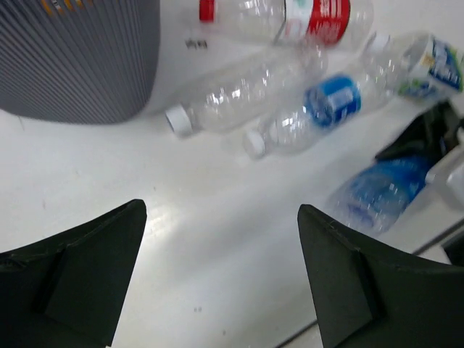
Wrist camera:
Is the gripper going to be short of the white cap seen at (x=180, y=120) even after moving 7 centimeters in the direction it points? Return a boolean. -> true
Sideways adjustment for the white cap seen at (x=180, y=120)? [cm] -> 5.3 centimeters to the left, roughly.
